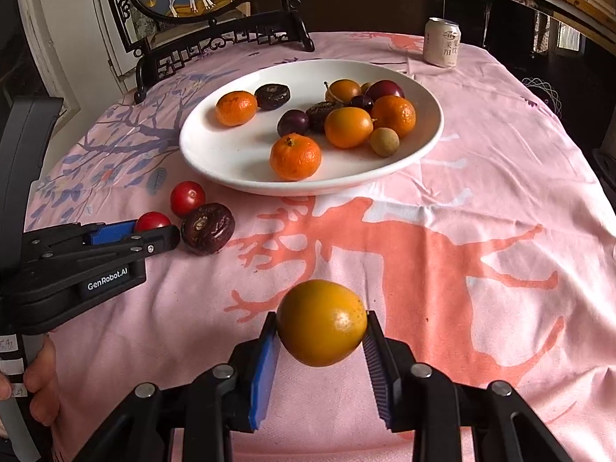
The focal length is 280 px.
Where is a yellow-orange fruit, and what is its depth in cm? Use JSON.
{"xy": [322, 323], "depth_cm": 9.8}
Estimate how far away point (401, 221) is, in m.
0.187
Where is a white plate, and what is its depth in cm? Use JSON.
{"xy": [220, 155], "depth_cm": 23.5}
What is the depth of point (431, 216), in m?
0.187
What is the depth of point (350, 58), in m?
0.388
